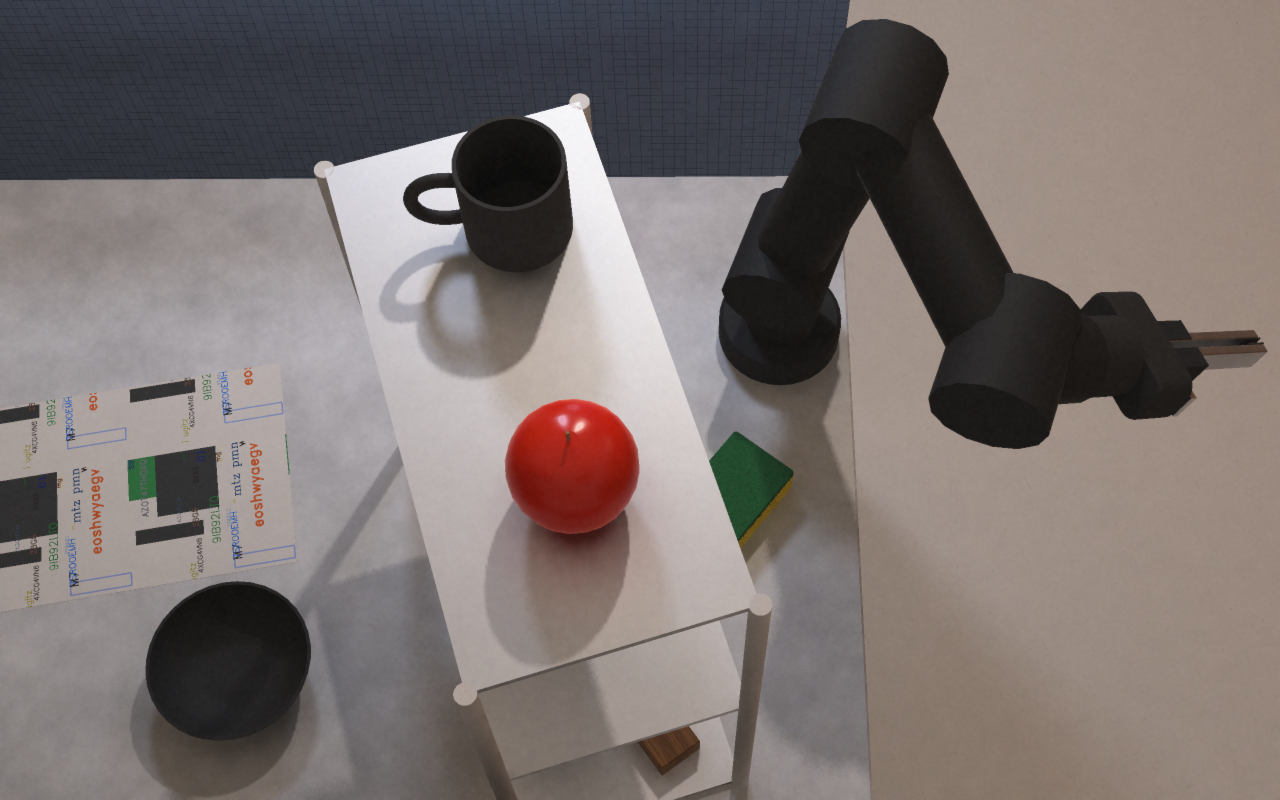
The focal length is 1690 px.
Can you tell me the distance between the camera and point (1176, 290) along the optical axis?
2722mm

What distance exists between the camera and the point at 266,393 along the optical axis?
1629mm

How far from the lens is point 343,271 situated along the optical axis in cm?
168.9

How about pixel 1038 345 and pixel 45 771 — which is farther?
pixel 45 771

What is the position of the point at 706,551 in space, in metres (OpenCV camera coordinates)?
(0.042, 0.096, 1.071)

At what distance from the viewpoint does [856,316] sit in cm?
271.4

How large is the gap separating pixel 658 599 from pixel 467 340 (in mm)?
226

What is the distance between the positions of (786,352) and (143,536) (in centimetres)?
62.3

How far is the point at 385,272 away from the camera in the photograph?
1.169 meters

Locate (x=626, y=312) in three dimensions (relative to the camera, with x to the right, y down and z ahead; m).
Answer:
(-0.009, -0.060, 1.150)

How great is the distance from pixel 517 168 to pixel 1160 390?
1.658ft

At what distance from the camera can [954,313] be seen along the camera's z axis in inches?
48.12

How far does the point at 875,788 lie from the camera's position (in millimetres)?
2373

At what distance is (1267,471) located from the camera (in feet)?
8.451

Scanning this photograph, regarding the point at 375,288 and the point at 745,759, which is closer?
the point at 375,288

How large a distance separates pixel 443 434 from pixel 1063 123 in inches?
79.38

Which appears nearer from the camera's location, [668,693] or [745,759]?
[668,693]
